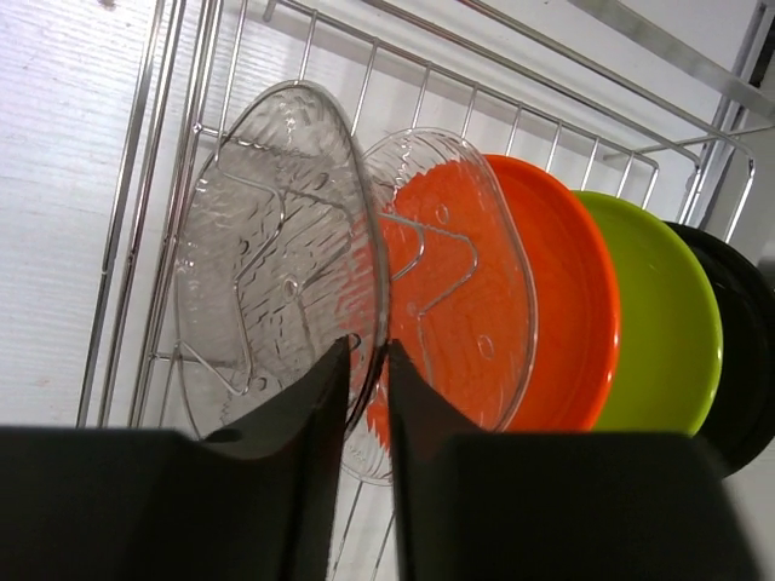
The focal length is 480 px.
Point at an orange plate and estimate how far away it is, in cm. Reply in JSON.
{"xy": [577, 289], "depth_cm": 17.4}
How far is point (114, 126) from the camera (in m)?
0.213
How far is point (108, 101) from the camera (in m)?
0.209
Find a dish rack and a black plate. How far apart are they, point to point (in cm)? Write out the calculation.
Dish rack: at (197, 84), depth ~ 22.0 cm
Black plate: at (739, 429), depth ~ 22.6 cm
Gap across the image ~ 30.6 cm
Depth gap = 22.6 - 22.0 = 0.6 cm
Straight-line distance = sqrt(gap across the image**2 + depth gap**2) = sqrt(30.6**2 + 0.6**2) = 30.6 cm
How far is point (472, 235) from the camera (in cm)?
19.4
